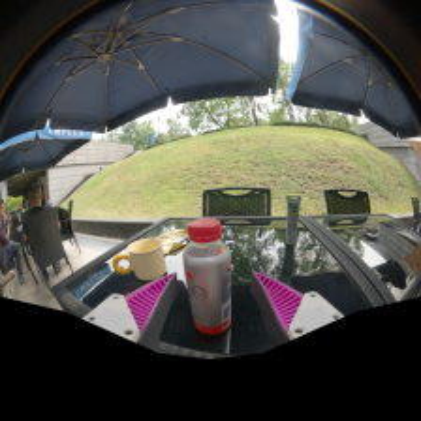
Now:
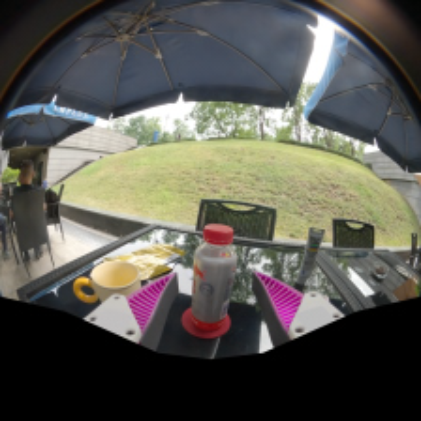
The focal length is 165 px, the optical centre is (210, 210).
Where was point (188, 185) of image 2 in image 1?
[191, 181]
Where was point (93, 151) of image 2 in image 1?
[91, 164]
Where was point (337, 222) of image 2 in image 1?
[329, 192]
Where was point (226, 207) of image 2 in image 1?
[226, 194]
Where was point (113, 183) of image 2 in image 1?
[118, 191]
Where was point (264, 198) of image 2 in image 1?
[264, 182]
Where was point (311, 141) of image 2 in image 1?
[304, 120]
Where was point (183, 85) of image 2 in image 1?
[169, 89]
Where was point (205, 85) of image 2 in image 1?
[190, 86]
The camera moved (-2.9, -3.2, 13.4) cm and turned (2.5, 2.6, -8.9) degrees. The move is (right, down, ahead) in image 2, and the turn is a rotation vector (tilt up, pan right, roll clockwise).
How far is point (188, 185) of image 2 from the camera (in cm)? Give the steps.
In image 1: (191, 181)
Lens distortion: small
Corrected for the turn = (191, 181) rotated by (-2.5, -2.6, 8.9) degrees = (188, 185)
Shift in x = 188 - 188 = 0 px, too small to triangulate
Estimated depth ~ 377.0 cm
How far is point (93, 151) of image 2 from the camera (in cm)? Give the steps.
In image 1: (91, 164)
Lens distortion: too large to triangulate
Estimated depth ~ 502.1 cm
